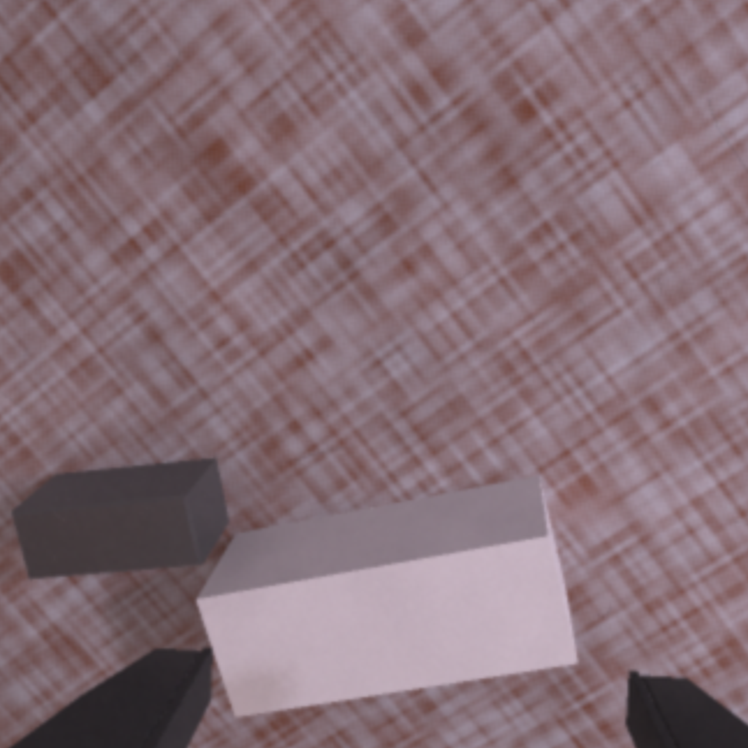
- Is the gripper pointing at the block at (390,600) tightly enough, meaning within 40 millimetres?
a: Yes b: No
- a: Yes
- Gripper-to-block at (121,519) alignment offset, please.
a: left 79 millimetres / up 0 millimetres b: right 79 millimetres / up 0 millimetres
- a: left 79 millimetres / up 0 millimetres
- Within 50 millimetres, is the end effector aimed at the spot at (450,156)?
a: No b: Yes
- a: No
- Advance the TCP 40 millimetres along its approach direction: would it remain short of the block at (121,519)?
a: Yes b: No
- a: Yes
